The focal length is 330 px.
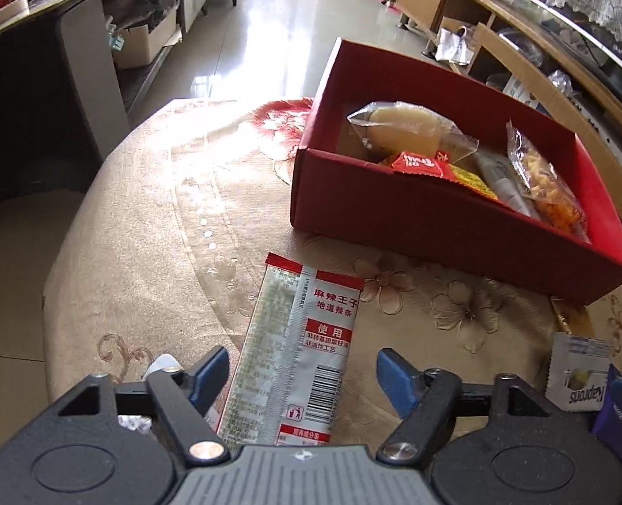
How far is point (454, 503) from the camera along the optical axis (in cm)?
4.0

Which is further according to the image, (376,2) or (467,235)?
(376,2)

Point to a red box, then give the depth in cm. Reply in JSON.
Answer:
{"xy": [432, 218], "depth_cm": 18.1}

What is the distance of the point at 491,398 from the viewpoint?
7.9 centimetres

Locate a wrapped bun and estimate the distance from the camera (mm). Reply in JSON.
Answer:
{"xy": [401, 125], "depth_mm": 198}

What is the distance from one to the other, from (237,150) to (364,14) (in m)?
1.644

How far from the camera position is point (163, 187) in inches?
8.80

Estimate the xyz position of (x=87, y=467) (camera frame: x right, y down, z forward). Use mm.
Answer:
(-43, 41, 42)

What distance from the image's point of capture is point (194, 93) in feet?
2.434

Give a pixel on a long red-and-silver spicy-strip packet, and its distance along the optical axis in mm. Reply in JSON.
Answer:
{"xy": [300, 346], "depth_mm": 169}

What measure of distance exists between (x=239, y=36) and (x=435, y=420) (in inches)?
50.00

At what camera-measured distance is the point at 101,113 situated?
34.5 cm

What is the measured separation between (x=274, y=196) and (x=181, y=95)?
0.693 m

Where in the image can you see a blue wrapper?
(618, 416)

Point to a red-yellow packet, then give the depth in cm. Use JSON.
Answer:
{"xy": [436, 168], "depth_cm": 17.1}

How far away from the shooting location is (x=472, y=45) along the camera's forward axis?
78.5cm

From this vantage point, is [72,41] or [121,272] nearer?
[121,272]

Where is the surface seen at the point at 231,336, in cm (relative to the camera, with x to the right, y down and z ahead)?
(-4.5, 4.7, 17.7)

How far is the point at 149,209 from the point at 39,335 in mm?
377

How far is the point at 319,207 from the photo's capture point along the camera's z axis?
0.634ft

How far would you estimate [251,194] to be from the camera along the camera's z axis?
0.752ft

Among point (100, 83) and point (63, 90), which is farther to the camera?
point (100, 83)
